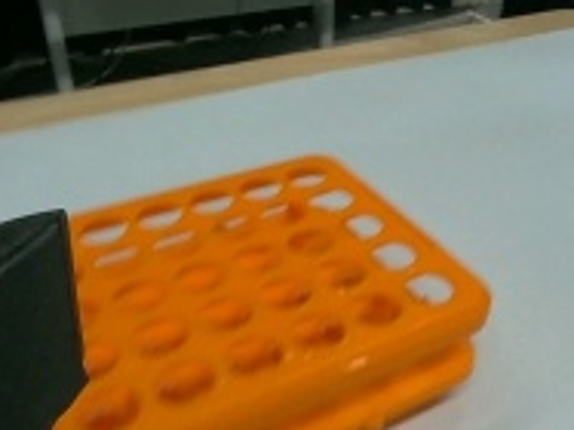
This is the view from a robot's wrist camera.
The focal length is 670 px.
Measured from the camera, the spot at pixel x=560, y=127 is 447 mm away.
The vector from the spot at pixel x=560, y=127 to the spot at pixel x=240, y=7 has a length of 1577 mm.
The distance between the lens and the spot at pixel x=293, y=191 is 287 mm.
